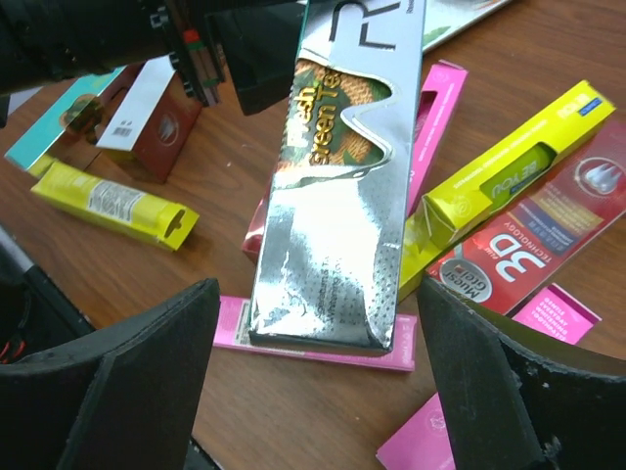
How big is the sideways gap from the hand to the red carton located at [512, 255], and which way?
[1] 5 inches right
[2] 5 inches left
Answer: [1]
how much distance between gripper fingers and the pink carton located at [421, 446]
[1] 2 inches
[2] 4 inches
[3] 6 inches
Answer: [3]
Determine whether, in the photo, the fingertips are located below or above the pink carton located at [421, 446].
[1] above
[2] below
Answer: [1]
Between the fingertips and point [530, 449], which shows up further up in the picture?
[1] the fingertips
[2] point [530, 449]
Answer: [1]
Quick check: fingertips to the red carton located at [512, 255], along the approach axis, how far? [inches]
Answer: 3 inches.
